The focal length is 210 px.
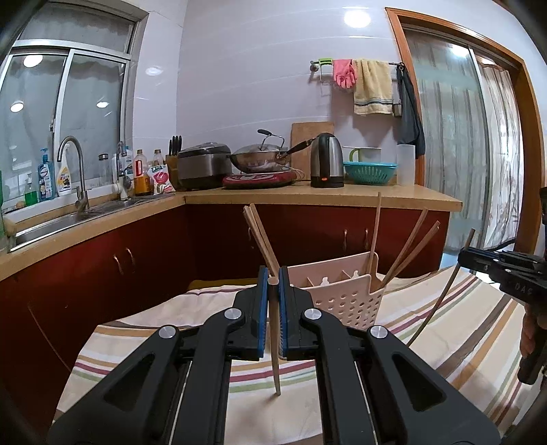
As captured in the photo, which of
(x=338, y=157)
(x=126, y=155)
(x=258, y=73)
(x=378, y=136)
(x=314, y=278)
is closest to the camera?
(x=314, y=278)

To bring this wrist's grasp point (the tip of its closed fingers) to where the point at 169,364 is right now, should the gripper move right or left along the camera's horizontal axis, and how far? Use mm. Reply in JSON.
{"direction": "left", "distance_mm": 32}

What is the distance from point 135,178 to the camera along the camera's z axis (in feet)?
3.253

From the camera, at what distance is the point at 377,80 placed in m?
0.857

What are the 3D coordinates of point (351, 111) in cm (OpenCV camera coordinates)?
(45.7, -63.5, 104.4)

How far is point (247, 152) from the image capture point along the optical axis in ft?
3.015

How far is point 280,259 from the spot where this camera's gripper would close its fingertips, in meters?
0.679

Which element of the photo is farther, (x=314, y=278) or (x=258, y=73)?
(x=258, y=73)

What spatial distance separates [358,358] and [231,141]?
1435 mm

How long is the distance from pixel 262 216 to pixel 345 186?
0.387m

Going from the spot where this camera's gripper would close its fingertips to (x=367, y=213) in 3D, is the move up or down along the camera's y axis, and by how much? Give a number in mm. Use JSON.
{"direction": "up", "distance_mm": 60}

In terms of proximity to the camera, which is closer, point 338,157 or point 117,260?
point 117,260

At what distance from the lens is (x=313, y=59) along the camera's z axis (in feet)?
3.320

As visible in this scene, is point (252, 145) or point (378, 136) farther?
point (378, 136)

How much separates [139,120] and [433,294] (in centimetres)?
171.3

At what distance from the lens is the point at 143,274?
64.9 centimetres

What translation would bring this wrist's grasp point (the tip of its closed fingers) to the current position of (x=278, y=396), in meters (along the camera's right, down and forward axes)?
(0.007, 0.207, 0.084)

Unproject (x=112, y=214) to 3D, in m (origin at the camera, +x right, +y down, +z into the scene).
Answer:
(-0.544, -0.022, 0.559)

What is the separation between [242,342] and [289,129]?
4.211 ft

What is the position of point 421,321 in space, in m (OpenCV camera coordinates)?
(0.294, 0.200, 0.304)

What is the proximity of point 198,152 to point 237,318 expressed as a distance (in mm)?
1013

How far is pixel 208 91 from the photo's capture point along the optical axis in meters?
1.287

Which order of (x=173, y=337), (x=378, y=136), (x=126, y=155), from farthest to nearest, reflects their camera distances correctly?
(x=378, y=136)
(x=126, y=155)
(x=173, y=337)

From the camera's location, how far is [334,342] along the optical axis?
0.198ft

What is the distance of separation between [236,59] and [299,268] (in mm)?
1517

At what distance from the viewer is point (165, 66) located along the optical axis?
1179mm

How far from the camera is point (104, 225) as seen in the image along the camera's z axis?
0.489 meters
